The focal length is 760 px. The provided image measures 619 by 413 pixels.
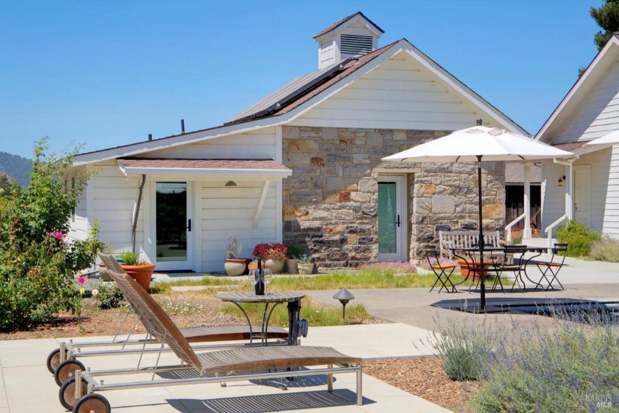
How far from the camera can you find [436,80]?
1831cm

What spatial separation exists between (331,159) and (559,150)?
24.9 ft

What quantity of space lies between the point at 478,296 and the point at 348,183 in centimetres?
591

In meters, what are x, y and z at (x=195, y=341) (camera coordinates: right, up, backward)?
(-1.05, -1.24, -6.96)

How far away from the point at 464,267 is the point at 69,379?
1027 centimetres

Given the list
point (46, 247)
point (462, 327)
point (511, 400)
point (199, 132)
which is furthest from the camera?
point (199, 132)

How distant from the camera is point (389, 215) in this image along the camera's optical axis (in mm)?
18812

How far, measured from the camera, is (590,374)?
4945 mm

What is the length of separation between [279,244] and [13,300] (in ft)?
26.0

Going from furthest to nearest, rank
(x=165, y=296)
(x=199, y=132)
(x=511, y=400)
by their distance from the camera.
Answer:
(x=199, y=132), (x=165, y=296), (x=511, y=400)

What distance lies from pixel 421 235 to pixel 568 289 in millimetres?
5186

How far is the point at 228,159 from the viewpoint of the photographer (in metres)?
16.8

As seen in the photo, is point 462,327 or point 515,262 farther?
point 515,262

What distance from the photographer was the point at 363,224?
17.9m

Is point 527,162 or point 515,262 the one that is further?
point 527,162

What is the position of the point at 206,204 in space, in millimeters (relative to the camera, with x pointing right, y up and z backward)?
(-2287, 34, -16734)

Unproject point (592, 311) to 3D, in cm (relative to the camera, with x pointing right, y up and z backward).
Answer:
(387, -143, -1034)

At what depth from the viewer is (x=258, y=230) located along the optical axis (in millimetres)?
17125

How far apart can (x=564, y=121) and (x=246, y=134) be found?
41.0 feet

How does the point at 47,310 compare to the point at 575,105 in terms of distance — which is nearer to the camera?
the point at 47,310

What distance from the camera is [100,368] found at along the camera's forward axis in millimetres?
6973

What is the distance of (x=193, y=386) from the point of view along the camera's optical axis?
6.43 meters

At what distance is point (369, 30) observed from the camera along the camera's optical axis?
22.9m
